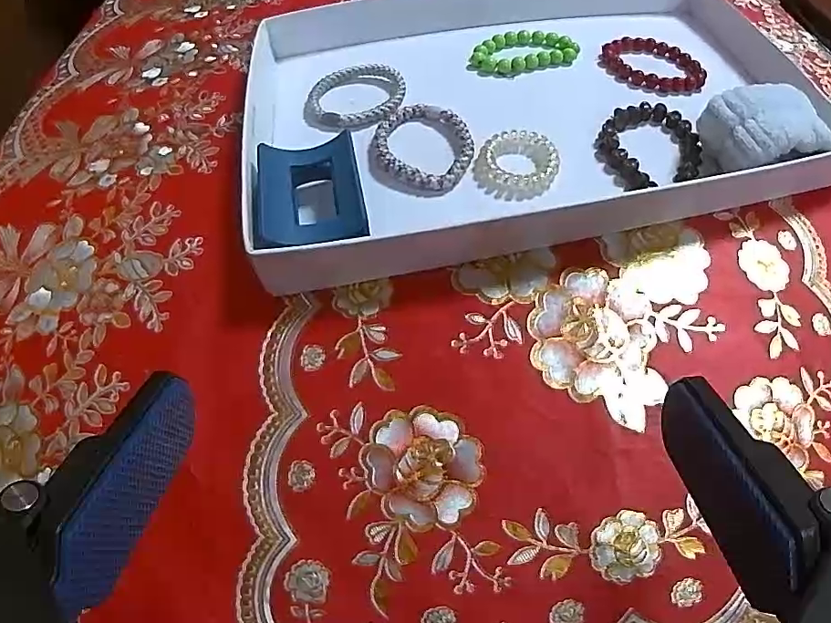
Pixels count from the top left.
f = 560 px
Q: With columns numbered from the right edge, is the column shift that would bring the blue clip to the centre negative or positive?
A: negative
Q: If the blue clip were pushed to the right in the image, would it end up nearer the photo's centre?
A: yes
